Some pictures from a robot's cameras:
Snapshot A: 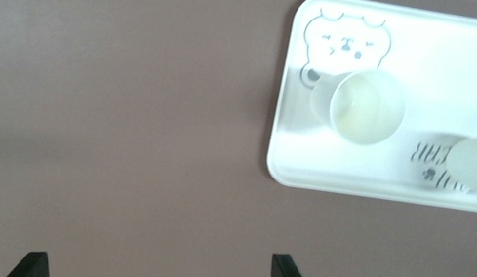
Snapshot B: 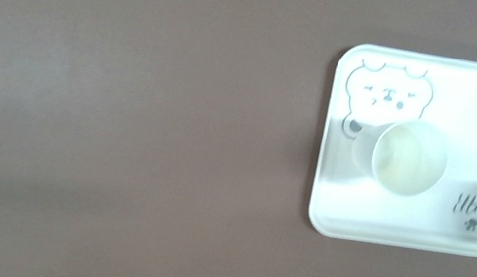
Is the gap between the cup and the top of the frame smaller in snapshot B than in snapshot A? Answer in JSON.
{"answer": "no"}
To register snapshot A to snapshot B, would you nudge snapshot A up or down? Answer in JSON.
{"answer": "down"}
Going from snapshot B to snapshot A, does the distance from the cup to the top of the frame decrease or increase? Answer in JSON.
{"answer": "decrease"}
